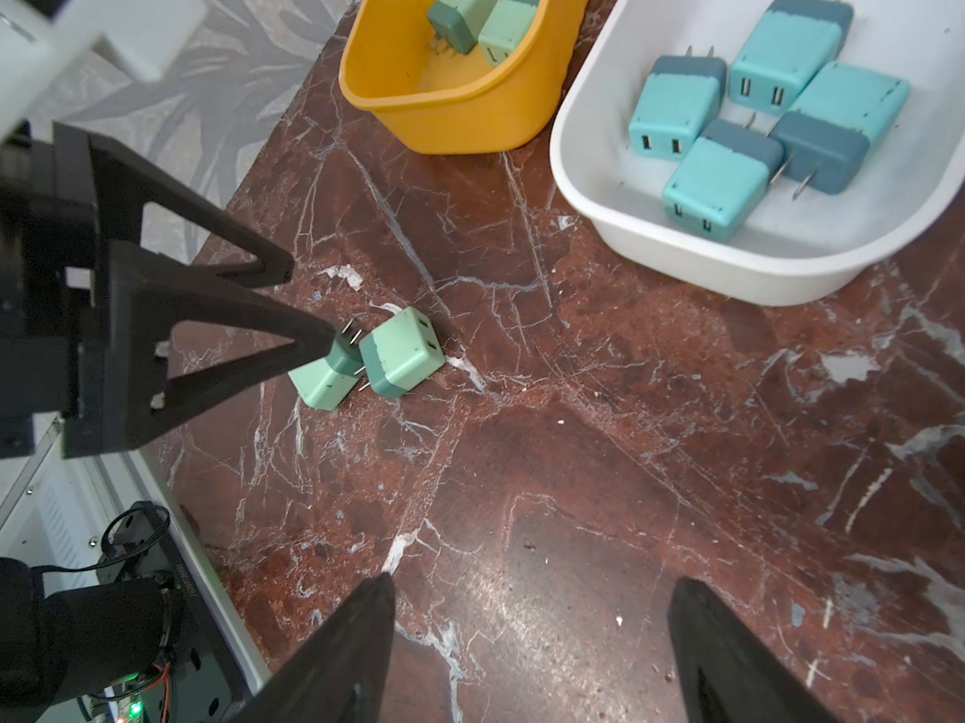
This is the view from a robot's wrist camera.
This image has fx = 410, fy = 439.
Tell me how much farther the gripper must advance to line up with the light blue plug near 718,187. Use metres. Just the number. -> 0.161
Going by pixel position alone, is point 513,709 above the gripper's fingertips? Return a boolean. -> False
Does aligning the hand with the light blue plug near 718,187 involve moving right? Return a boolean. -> True
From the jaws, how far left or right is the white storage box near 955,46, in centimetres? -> 21.0 right
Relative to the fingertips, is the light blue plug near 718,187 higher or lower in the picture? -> Higher
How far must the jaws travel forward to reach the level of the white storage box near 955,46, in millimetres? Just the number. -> 187
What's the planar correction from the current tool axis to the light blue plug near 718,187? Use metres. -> 0.094 right / 0.071 up
